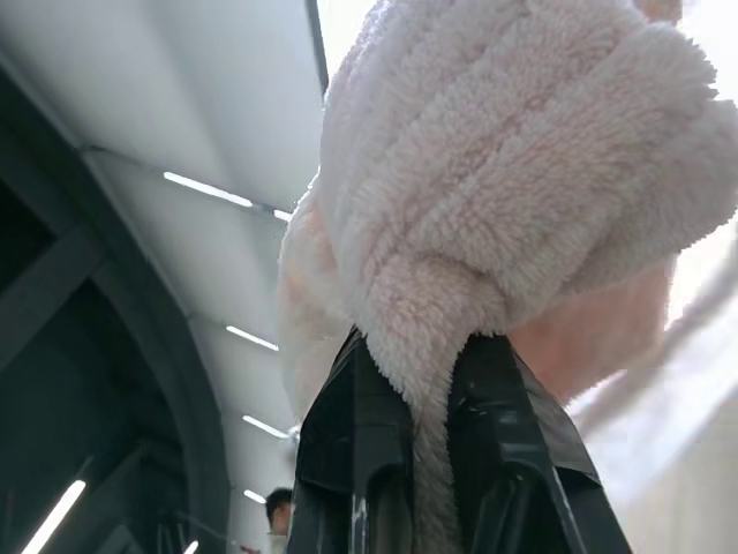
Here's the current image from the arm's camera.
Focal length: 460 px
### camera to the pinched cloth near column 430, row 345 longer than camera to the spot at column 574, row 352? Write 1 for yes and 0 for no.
0

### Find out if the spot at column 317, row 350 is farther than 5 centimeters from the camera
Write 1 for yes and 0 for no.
1

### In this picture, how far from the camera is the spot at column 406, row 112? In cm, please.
7.1 centimeters.

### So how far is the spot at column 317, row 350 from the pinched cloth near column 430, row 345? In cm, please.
6.6 centimeters.

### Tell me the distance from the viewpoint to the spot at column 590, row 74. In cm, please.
6.1 centimeters.

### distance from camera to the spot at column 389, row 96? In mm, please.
74 millimeters.

